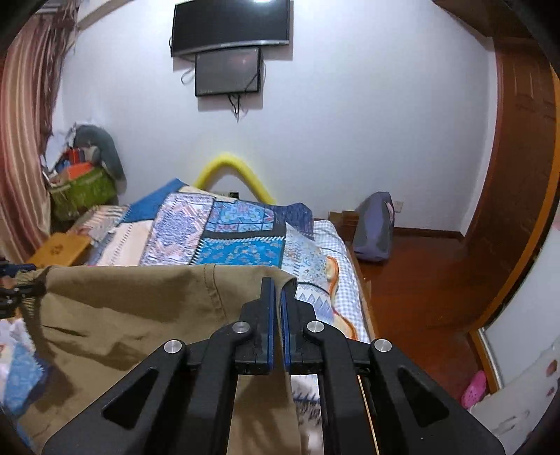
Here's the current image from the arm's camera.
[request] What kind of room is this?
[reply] A bedroom with a wooden floor
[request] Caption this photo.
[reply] Robot gripper holding khaki fabric over a bed
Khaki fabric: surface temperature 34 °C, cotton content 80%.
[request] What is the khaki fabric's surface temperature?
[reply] 34 °C
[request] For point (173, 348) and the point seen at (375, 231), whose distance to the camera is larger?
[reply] It would be the point seen at (375, 231).
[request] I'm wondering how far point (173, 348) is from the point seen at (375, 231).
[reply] It's about 139.1 centimetres.
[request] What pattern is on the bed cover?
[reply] It has a patchwork of blue and white printed patterns.
